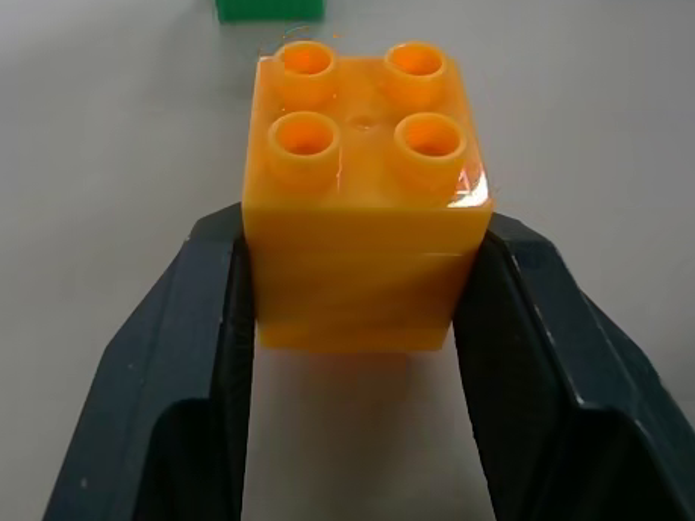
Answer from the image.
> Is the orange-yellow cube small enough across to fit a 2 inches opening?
Yes.
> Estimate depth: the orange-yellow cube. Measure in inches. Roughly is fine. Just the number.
3
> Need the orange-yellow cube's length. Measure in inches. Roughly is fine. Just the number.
2
